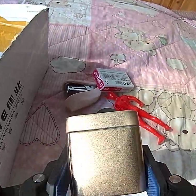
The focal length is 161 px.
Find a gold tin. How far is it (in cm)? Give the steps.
Location: (104, 153)
Opposite edges: (67, 158), (142, 150)
Size in the image = √((142 − 67)² + (158 − 150)²) = 75 px
Physical size ≈ 4.5 cm
Distance from the camera = focal length × physical size ÷ size in the image = 161 × 4.5 ÷ 75 = 9.7 cm
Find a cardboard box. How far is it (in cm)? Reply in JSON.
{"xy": [2, 116], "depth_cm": 13.5}
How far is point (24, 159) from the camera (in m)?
0.19
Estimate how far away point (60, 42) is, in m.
0.32
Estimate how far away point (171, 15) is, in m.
0.56
